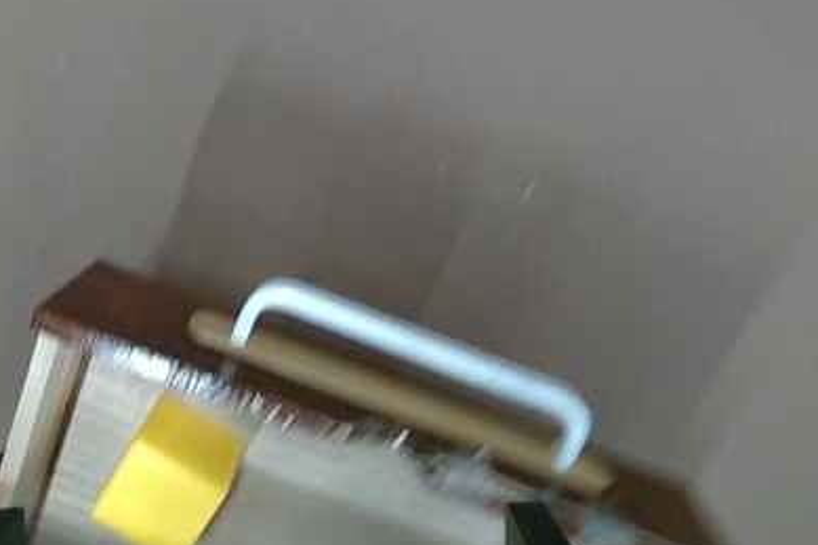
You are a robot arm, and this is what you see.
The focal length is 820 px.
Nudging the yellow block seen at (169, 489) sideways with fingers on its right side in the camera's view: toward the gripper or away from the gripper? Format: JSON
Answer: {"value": "away from the gripper"}
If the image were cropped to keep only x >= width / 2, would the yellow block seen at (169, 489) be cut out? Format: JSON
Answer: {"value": "yes"}
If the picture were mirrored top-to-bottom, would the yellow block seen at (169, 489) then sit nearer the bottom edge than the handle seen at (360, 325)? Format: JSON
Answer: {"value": "no"}
